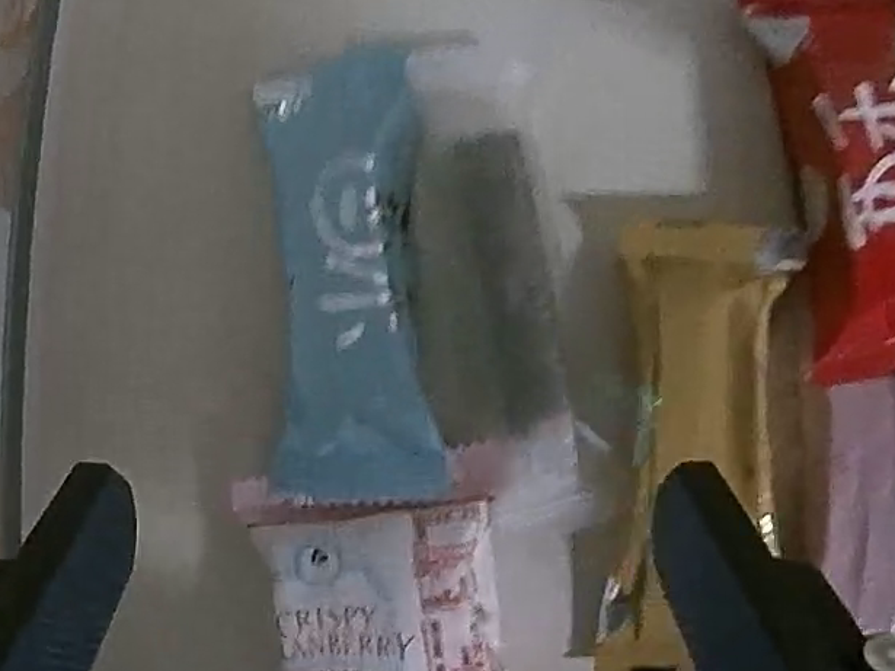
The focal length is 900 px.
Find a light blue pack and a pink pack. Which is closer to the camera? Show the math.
Light blue pack: pixel (345, 275), depth: about 18.8 cm
Pink pack: pixel (888, 494), depth: about 16.3 cm
Depths: 16.3 < 18.8
Closer to the camera: pink pack
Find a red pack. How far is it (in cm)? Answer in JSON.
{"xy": [859, 173], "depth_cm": 16.5}
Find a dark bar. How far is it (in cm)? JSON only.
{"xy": [488, 275], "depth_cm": 19.7}
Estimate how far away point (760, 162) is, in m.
0.19
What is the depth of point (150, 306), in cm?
21.0
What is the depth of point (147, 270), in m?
0.21
